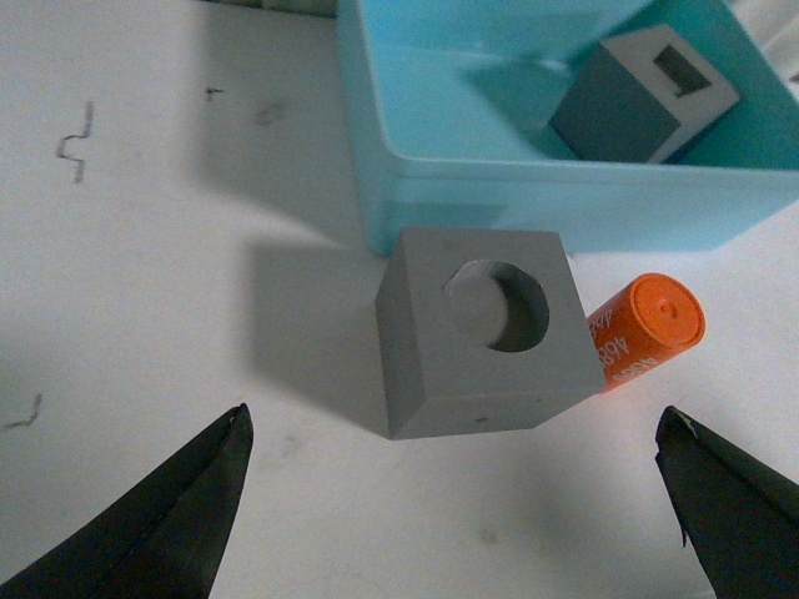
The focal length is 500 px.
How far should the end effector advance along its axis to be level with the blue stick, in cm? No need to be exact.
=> This image doesn't seem to have a blue stick in it.
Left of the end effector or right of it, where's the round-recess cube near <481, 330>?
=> In the photo, the round-recess cube near <481, 330> is found to the right of the gripper.
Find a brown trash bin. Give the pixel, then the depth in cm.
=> I can't answer that: there isn't a brown trash bin in the photo.
